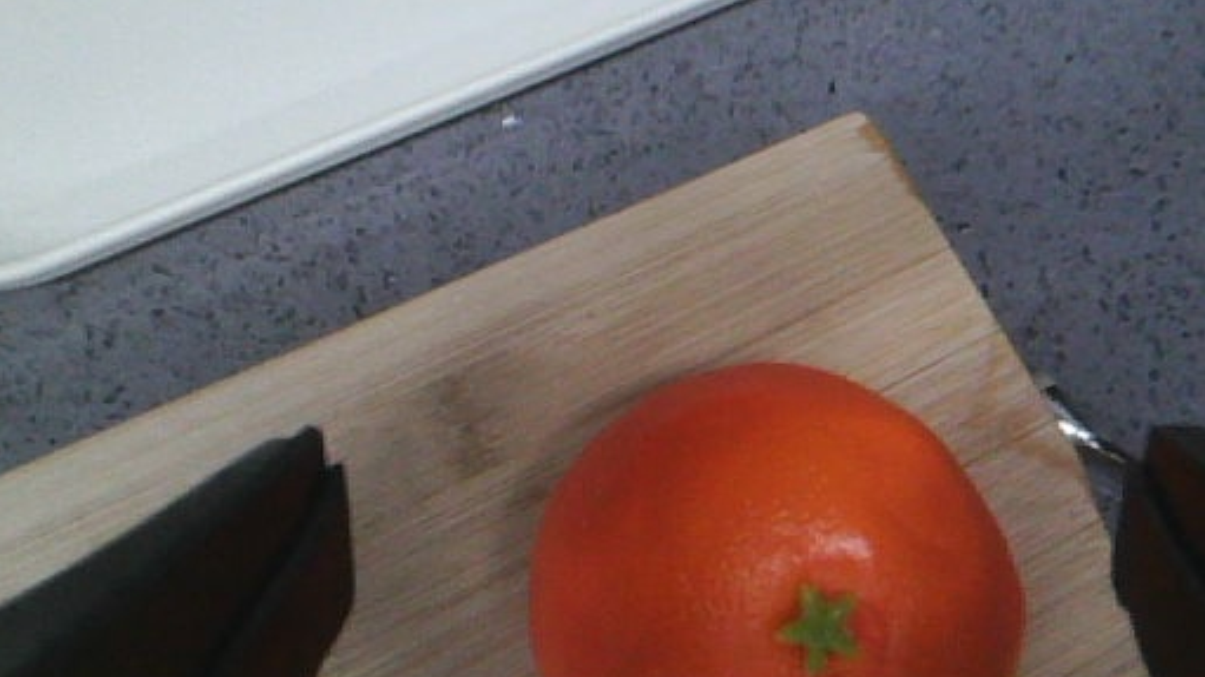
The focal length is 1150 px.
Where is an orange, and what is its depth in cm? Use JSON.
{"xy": [777, 586], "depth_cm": 14.7}
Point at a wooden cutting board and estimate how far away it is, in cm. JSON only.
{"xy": [805, 253], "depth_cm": 22.2}
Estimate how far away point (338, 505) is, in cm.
10.2
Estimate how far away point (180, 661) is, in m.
0.08
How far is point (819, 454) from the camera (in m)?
0.16
